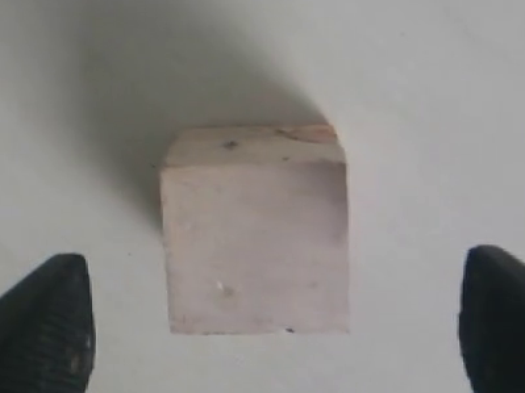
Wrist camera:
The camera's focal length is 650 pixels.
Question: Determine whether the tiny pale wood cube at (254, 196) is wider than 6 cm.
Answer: no

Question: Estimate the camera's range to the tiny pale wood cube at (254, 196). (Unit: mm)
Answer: 138

